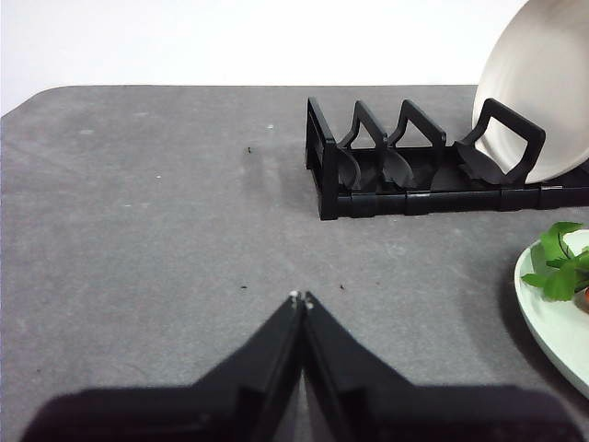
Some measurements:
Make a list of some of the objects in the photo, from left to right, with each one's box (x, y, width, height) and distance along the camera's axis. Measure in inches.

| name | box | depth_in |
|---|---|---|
| black dish rack | [306, 98, 283, 122] | 17.3 |
| white plate | [472, 0, 117, 182] | 17.3 |
| white plate | [514, 230, 75, 168] | 11.0 |
| green leafy vegetable | [522, 222, 67, 78] | 11.5 |

